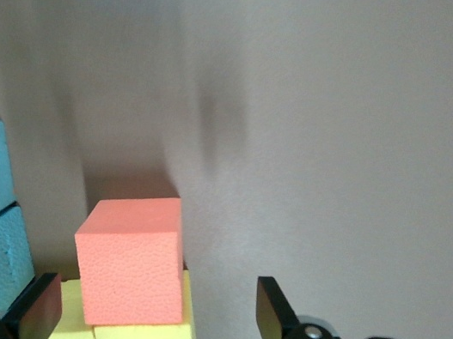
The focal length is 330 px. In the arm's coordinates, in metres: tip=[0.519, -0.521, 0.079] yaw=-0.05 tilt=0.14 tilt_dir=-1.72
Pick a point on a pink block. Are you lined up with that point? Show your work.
Pink block: at (129, 240)
Where the gripper would land: (162, 273)
Offset right in the image ≈ -0.017 m
Offset up in the image ≈ 0.020 m
Image right, in the arm's axes = (cos(yaw), sin(yaw)) = (cos(-0.05), sin(-0.05)) = (0.999, -0.050)
Image up, in the arm's axes = (-sin(yaw), cos(yaw)) = (0.050, 0.999)
Move = offset right × image right + offset up × image up = -0.017 × (0.999, -0.050) + 0.020 × (0.050, 0.999) = (-0.016, 0.021) m
Goal = tip + move = (0.519, -0.521) + (-0.016, 0.021) = (0.503, -0.500) m
Distance to move = √((-0.016)² + 0.021²) = 0.026 m
Lined up (within 0.02 m)? 0.026 ≥ 0.02, so no
